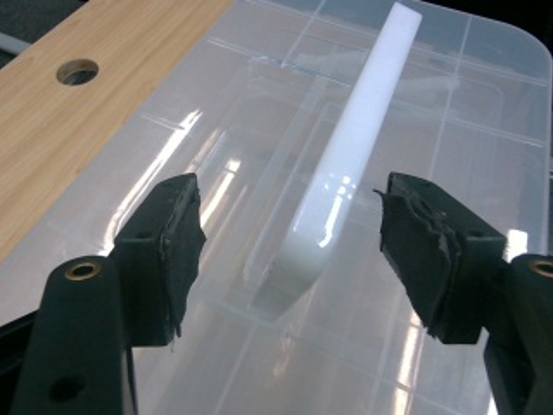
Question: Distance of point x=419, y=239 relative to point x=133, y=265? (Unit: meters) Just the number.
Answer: 0.066

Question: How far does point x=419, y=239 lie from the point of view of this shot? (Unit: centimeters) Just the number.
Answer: 9.2

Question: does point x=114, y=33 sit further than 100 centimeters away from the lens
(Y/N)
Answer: N

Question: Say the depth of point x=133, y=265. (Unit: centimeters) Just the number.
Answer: 7.7

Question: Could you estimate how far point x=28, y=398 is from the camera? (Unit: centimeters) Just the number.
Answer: 4.6

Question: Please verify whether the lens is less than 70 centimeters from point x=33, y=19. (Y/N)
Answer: N

